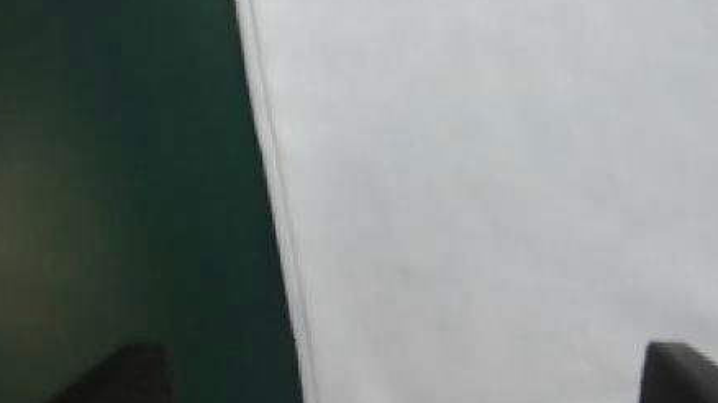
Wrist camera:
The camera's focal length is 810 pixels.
**Question:** Tell me how much farther the gripper must advance to line up with the T-shirt at (592, 128). In centimeters, please. Round it. Don't use digits.
**Answer:** Ten centimetres.

**Question:** how far up or down should you move the gripper, in its own frame, to line up on the T-shirt at (592, 128), in centimeters? Round it. Don't use digits.
**Answer:** Up one centimetre.

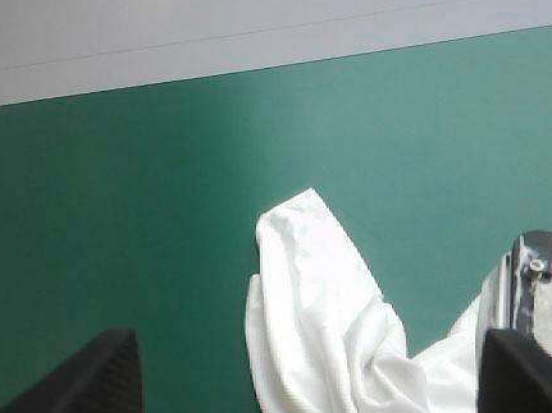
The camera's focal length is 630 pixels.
**Question:** Tell me how much farther the gripper must advance to line up with the T-shirt at (325, 353). In centimeters, please. Round it. Don't use digits.
**Answer:** Twenty-five centimetres.

